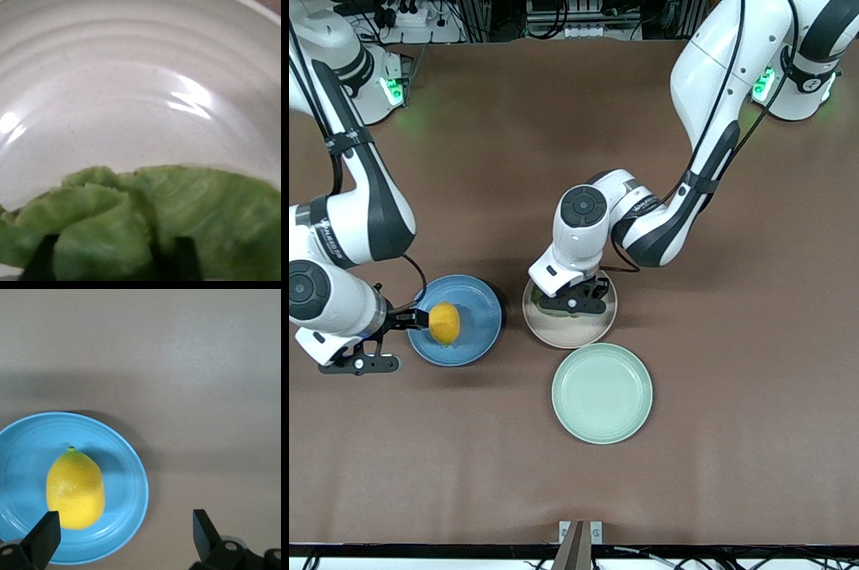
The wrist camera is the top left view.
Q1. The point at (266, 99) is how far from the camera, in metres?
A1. about 0.154 metres

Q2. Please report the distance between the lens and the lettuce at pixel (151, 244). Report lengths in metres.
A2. about 0.148 metres

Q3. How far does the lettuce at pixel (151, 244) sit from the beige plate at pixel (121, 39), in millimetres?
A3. about 75 millimetres

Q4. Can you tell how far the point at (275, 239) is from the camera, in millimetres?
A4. about 154 millimetres

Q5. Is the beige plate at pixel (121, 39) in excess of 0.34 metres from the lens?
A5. no

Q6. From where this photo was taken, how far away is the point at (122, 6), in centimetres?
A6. about 14.2 centimetres

